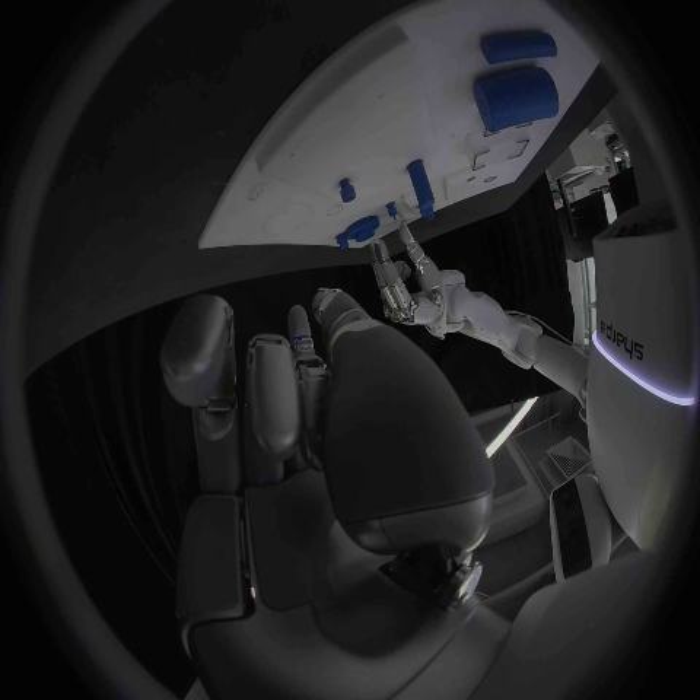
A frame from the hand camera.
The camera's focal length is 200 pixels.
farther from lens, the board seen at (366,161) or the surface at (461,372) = The surface at (461,372).
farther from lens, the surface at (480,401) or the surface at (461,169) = The surface at (480,401).
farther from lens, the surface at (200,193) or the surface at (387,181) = The surface at (387,181).
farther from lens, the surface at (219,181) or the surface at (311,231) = The surface at (311,231).
